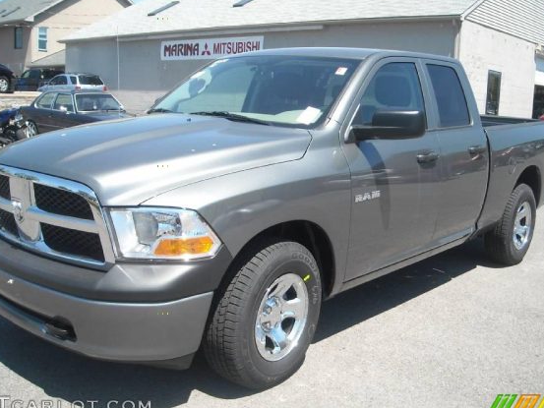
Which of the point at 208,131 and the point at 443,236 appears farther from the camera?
the point at 443,236

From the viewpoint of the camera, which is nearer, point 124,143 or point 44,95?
point 124,143

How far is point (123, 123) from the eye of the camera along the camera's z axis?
3887mm

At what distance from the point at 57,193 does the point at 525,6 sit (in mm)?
24389

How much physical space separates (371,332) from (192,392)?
149 centimetres

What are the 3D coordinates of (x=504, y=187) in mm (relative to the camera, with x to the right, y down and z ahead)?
(2170, -156, 5554)

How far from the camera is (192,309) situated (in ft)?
9.37

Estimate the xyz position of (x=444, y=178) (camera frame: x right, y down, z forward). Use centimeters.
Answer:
(130, -19, 450)

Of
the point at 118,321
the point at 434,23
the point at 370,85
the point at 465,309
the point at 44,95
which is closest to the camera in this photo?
the point at 118,321

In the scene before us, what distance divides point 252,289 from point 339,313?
68.2 inches

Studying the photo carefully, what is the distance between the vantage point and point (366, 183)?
3756mm

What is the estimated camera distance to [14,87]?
24.6 meters

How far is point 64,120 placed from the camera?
44.8 feet

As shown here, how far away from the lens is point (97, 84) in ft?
95.7

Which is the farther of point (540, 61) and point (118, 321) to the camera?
point (540, 61)

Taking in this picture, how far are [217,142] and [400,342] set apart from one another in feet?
6.34

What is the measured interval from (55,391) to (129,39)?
90.4 feet

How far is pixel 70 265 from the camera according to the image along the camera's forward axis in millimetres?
2908

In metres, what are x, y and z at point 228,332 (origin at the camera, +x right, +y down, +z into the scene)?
(-0.22, 0.66, 3.03)

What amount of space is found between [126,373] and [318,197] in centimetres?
154

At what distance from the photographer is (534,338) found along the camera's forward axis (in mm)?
4277

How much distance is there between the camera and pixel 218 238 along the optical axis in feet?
9.60

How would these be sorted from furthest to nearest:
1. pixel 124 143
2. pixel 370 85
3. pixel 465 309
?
pixel 465 309, pixel 370 85, pixel 124 143
